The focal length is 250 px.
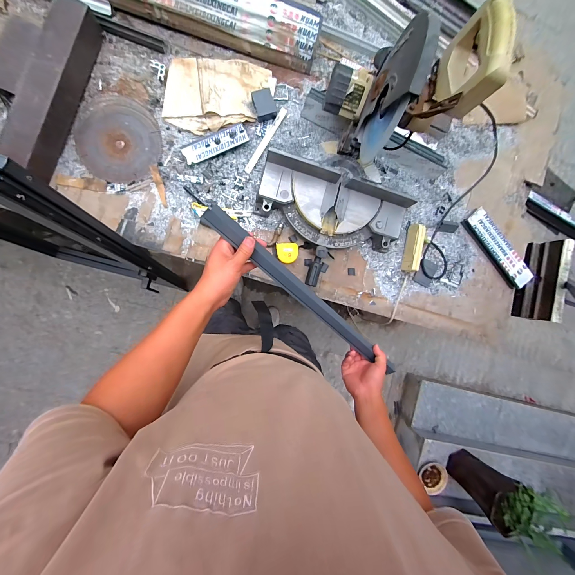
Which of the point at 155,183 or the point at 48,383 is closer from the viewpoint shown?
the point at 155,183

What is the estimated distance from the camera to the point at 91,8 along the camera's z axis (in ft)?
2.36

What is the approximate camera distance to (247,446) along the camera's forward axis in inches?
9.46

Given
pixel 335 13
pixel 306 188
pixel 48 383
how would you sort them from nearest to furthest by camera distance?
pixel 306 188, pixel 335 13, pixel 48 383

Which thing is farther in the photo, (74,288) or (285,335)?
(74,288)

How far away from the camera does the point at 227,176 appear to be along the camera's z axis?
79.8 cm

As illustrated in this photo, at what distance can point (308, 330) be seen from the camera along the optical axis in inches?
61.12

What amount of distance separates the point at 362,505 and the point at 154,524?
0.18 metres

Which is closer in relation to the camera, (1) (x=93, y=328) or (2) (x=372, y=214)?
(2) (x=372, y=214)

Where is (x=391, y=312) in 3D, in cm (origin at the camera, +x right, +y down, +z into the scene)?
(37.1, 8.9, 87.7)

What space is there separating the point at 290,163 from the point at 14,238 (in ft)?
4.22

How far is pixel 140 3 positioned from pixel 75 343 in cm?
150.1

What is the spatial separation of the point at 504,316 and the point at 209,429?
1.25 meters

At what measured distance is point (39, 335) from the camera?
1.33 meters

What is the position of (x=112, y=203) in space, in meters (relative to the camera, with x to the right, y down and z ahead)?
(-0.529, -0.254, 0.743)

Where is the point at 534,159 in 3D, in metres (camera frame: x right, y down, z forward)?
(0.940, -0.488, 0.936)

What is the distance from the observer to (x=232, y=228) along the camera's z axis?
450 mm

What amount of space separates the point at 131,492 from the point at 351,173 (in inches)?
32.97

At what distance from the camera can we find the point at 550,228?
1.93 m

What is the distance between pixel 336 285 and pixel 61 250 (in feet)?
4.70

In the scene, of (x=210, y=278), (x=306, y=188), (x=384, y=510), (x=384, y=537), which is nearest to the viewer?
(x=384, y=537)

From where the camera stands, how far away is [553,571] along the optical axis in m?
1.07

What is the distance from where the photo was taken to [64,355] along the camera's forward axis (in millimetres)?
1347
